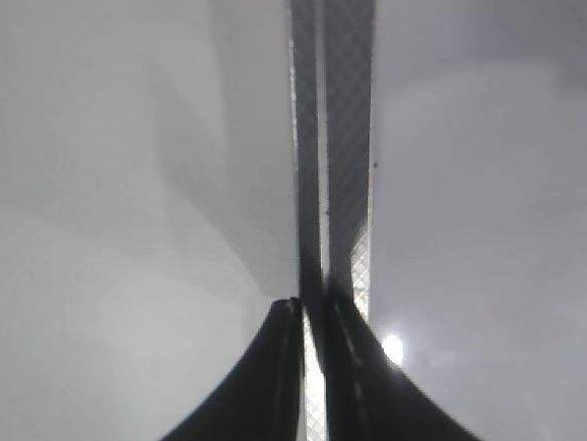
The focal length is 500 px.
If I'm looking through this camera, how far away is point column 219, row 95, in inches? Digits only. 5.0
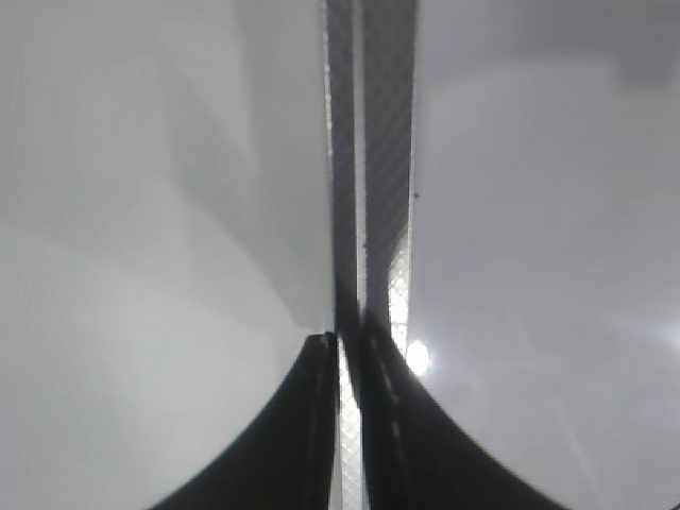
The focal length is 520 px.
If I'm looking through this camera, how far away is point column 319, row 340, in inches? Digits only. 4.4
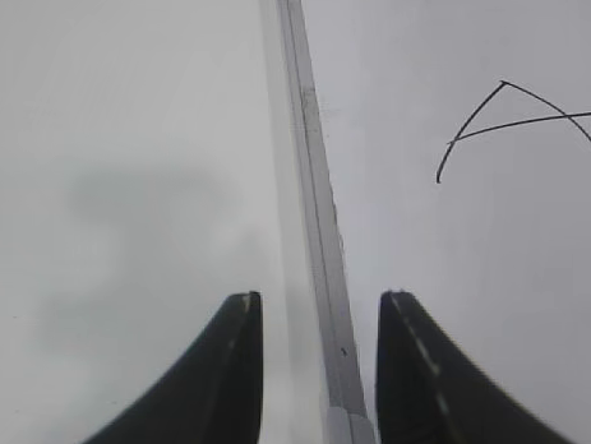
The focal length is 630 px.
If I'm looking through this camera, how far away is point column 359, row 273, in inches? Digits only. 14.7
